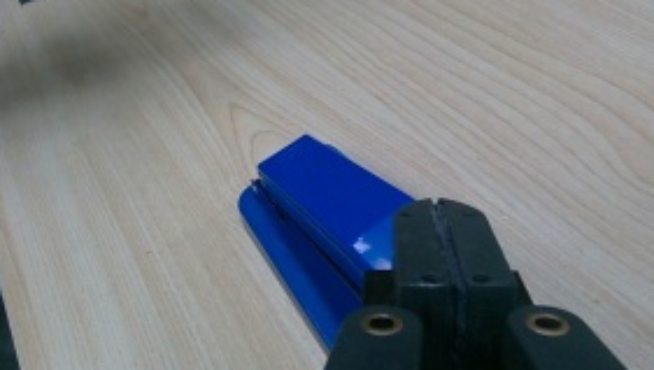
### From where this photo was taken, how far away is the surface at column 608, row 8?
Approx. 0.249 metres.

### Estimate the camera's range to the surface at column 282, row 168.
Approx. 0.200 metres.

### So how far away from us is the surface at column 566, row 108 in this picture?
Approx. 0.212 metres.

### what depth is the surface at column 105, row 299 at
Approx. 0.211 metres.

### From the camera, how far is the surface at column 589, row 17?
Approx. 0.248 metres.

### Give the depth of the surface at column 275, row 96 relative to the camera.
Approx. 0.270 metres.

